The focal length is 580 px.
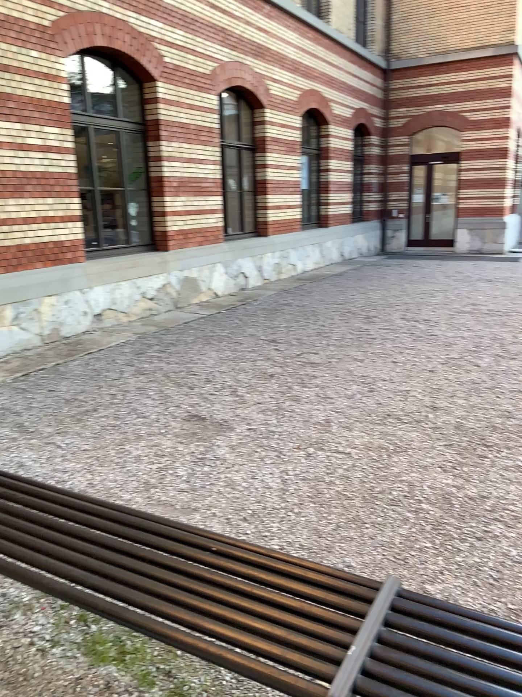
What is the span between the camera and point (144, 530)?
2.12m

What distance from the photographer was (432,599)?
171 cm

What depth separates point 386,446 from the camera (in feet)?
12.8

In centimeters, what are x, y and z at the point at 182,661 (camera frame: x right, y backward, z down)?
(-28, -210, 117)

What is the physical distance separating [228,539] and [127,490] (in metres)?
1.52

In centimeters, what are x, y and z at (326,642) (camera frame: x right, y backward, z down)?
(18, -155, 81)

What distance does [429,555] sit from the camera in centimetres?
270

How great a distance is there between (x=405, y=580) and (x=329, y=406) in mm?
2195

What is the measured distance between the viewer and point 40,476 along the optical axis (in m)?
3.56

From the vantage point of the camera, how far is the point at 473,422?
4215mm

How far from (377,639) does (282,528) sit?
143cm

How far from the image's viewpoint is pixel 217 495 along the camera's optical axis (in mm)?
3334

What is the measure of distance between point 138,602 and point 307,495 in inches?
67.6

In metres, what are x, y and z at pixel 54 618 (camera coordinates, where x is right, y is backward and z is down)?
(-0.84, -2.35, 1.13)

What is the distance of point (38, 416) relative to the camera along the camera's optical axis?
4543 mm

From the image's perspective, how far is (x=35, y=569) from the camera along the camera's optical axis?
190 centimetres

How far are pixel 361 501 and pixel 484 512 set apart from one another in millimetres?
639
